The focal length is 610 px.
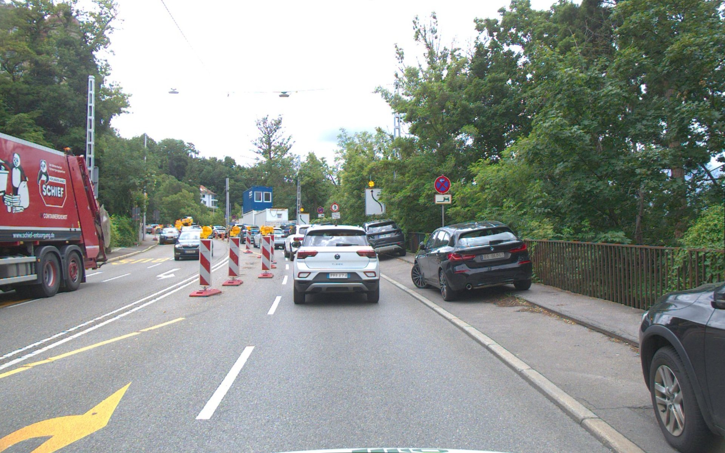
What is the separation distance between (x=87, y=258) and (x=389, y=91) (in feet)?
56.0

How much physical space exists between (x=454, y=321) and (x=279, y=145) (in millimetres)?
69177

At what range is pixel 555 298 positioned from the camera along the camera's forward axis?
10.9 m

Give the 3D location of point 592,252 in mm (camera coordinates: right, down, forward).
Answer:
(4163, 526, 11329)

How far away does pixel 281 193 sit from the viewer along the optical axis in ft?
248

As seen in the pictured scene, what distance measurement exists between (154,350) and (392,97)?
23.4 m

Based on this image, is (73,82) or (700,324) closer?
(700,324)

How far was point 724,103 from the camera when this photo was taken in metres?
15.0

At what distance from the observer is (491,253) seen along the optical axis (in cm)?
1167

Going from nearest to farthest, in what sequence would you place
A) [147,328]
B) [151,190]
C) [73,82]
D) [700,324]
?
1. [700,324]
2. [147,328]
3. [73,82]
4. [151,190]

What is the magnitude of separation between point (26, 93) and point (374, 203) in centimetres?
2896

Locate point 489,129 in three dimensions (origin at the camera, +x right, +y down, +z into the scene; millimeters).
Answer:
(5578, -4105, 28183)

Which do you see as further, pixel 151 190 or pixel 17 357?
pixel 151 190

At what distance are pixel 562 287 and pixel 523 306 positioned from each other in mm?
1941

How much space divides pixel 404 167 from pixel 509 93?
5.91 metres

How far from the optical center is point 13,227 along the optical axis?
1282 cm

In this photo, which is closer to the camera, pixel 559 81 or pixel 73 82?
pixel 559 81

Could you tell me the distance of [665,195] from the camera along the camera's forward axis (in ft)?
54.1

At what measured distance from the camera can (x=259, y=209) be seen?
74525 millimetres

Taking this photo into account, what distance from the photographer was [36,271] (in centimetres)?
1410

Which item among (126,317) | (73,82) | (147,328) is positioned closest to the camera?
(147,328)

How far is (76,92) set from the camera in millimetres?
49948

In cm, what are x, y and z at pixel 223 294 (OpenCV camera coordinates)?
(-343, 161, 1444)
